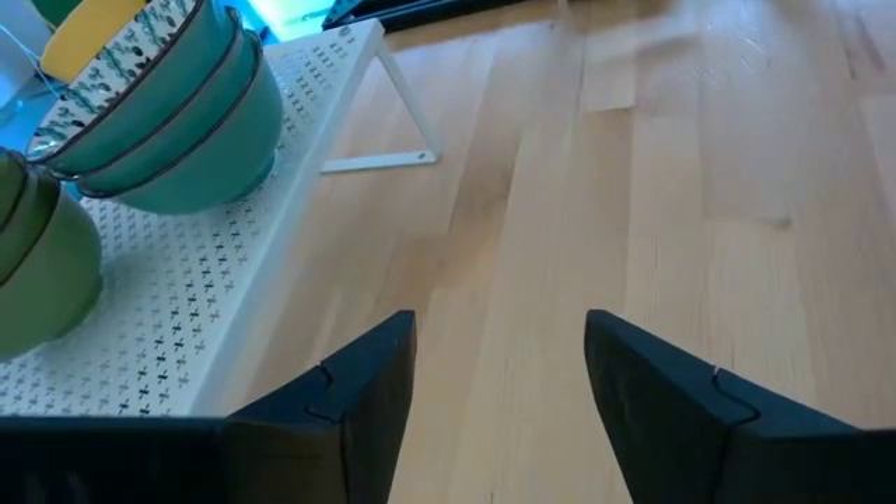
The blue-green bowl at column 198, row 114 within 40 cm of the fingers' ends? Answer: Yes
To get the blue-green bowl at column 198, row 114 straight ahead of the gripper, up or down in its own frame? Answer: Up
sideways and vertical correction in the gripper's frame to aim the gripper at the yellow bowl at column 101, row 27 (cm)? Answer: 22.5 cm left and 9.4 cm up
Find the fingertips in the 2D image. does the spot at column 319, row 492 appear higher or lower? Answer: Lower
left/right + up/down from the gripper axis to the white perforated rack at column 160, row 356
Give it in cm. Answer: 15.2 cm left and 6.4 cm down
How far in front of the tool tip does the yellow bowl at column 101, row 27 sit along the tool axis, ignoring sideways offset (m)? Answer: 0.207 m
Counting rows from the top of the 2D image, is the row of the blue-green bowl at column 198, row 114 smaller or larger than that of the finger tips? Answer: Smaller
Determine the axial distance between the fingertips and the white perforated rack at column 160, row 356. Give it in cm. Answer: 9.1 cm
